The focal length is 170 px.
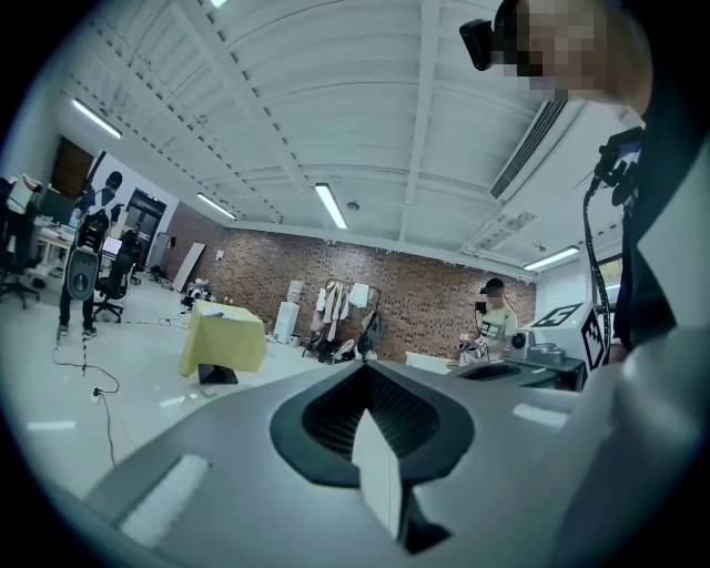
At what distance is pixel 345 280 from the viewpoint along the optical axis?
139.95 inches

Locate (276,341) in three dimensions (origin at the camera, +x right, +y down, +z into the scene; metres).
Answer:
(-1.699, 1.248, 3.142)

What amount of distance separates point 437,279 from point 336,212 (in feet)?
7.742

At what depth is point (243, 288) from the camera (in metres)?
3.876

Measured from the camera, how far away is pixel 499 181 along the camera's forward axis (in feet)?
4.261

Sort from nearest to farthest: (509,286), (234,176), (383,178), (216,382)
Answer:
1. (216,382)
2. (383,178)
3. (234,176)
4. (509,286)

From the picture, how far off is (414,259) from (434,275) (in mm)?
543

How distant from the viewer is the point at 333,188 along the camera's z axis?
2602 millimetres

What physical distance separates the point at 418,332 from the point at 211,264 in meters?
6.092

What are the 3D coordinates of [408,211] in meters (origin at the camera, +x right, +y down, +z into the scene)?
(0.776, -1.093, 2.475)

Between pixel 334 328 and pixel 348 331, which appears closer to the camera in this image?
pixel 334 328

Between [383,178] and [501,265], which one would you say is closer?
[383,178]

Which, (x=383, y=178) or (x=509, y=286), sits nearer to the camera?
(x=383, y=178)

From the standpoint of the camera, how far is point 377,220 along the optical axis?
3.345 m

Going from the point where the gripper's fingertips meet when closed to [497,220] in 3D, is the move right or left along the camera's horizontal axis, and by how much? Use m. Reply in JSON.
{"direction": "right", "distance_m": 1.885}

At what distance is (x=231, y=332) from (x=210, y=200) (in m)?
3.573

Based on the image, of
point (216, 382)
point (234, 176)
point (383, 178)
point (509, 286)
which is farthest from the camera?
point (509, 286)

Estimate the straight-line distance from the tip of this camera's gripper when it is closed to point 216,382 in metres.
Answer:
2.056

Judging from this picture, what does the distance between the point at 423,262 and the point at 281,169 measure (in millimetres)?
3183

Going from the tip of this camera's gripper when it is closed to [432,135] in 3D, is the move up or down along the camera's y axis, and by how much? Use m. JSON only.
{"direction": "up", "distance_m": 1.533}

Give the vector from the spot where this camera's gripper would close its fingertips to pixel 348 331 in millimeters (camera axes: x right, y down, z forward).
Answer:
(-221, 974, 3209)

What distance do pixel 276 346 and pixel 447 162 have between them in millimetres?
3935

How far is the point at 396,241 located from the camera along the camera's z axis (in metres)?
3.557

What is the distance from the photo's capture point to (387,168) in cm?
194.7

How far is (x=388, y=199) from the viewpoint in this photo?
2.584 meters

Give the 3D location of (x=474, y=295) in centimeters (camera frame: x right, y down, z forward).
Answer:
(239.9, 31.5, 310.8)

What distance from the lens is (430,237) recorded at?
340.8cm
